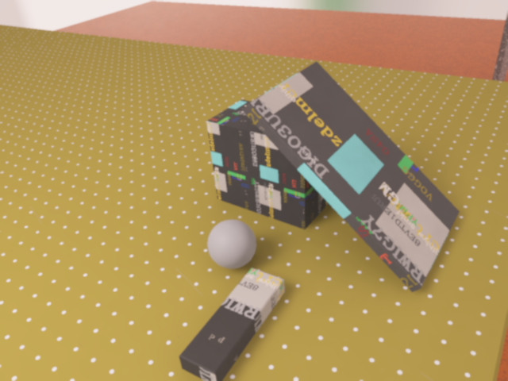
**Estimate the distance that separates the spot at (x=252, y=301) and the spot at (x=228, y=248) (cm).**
4.1

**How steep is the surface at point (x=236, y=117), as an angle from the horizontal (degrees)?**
0

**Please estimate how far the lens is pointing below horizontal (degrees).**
33

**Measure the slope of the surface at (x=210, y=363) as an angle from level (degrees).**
0

